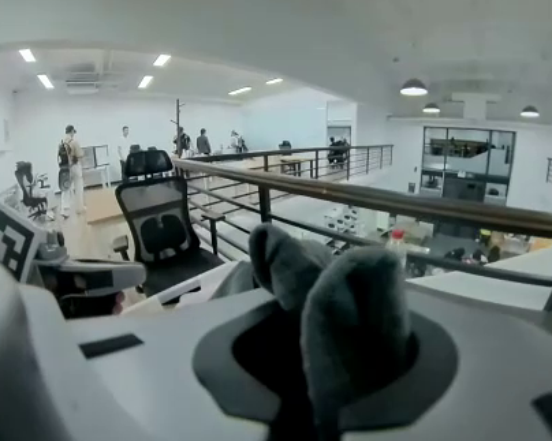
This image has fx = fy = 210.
Q1. Give me the depth of pixel (426, 225). Roughly is fine.
A1. 638 cm

Q2. Roughly how far is pixel (421, 6) from pixel (426, 225) in the actual scene? Roughly is fine.
A2. 698 cm

Q3. Work out how far pixel (421, 6) is from the camera's viewpoint. Roughly is fine.
A3. 155 cm

